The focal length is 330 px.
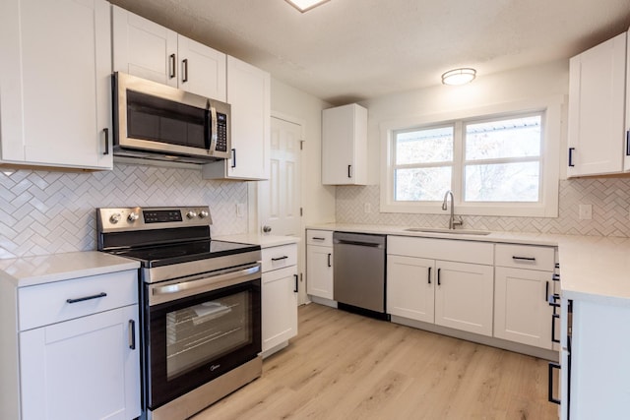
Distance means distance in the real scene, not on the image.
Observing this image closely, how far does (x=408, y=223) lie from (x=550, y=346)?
166cm

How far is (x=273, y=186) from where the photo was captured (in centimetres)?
326

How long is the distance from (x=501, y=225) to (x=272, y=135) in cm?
237

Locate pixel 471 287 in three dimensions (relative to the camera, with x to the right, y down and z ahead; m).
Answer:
(1.29, 0.64, 2.69)

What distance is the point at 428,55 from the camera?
8.74 feet

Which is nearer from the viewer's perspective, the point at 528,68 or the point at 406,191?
the point at 528,68

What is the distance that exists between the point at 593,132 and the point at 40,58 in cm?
328

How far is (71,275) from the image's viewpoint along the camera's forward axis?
139cm

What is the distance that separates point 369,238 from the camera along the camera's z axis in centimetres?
320

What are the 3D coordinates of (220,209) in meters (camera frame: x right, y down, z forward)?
(-0.79, -0.01, 2.70)

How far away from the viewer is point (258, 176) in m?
2.59

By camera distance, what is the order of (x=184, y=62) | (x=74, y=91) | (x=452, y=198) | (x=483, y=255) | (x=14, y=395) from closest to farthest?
(x=14, y=395)
(x=74, y=91)
(x=184, y=62)
(x=483, y=255)
(x=452, y=198)

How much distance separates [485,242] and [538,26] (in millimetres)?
1565

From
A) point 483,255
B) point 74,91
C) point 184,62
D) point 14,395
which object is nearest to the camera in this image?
point 14,395

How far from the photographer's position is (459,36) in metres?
2.35

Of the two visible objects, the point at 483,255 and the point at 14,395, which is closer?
the point at 14,395

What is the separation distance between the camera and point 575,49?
2.54 metres

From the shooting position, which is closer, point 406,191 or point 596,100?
point 596,100

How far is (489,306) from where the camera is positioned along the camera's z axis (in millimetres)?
2613

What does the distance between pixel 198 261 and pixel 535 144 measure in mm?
3049

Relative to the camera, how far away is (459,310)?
2756 millimetres

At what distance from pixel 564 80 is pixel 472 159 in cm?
96

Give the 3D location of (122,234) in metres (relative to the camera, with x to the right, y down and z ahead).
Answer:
(-1.18, 0.15, 2.00)
